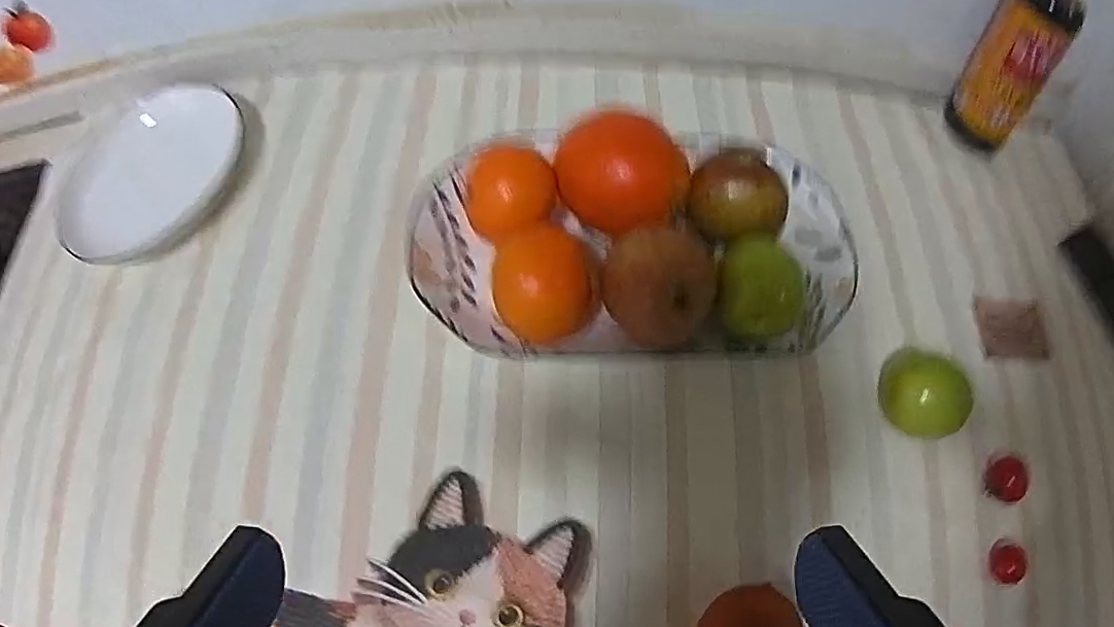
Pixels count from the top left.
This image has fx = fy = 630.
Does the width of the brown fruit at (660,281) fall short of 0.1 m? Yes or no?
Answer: Yes
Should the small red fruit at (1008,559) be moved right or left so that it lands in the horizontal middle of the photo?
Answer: left
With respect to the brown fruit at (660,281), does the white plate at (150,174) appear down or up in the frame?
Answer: up
